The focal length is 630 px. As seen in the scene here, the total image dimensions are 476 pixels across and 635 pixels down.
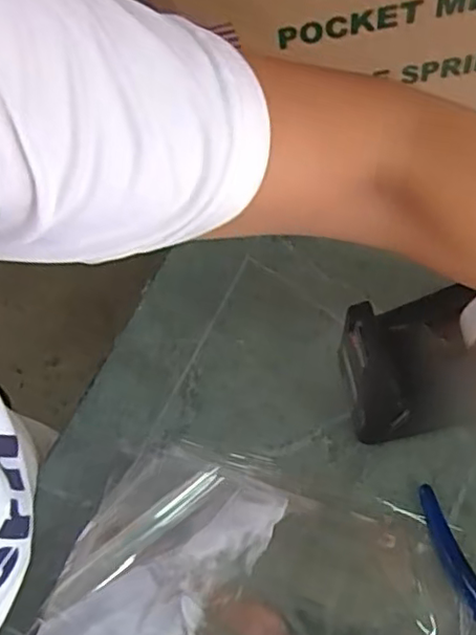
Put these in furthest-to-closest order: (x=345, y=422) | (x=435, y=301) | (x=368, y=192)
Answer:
(x=345, y=422) → (x=435, y=301) → (x=368, y=192)

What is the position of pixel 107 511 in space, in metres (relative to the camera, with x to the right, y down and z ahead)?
(-0.093, 0.139, 0.448)

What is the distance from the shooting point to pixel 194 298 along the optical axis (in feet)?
1.731

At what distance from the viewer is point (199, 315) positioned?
518 millimetres

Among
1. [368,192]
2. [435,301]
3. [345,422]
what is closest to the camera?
[368,192]

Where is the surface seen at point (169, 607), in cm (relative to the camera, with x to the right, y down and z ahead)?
(-4.8, 19.8, 41.7)

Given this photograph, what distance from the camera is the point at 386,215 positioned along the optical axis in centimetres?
29.1

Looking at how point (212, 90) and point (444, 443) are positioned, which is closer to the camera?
point (212, 90)

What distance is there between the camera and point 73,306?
1.463 m

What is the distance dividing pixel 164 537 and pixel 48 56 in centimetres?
32.5

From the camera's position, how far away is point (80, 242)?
0.261 m

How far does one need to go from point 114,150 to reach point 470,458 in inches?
12.46

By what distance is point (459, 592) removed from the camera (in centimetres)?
37.7

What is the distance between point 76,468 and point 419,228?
1.025ft

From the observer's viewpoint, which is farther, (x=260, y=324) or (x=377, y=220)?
(x=260, y=324)

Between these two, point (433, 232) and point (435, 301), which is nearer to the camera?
point (433, 232)

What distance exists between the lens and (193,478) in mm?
443

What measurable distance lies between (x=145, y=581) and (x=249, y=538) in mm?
77

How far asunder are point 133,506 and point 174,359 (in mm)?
118

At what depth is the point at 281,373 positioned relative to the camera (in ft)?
1.569

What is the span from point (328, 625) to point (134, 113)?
0.333 meters

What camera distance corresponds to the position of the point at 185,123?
22.8 centimetres

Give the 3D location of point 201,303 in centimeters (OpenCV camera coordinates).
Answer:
(-2.7, -0.9, 52.5)
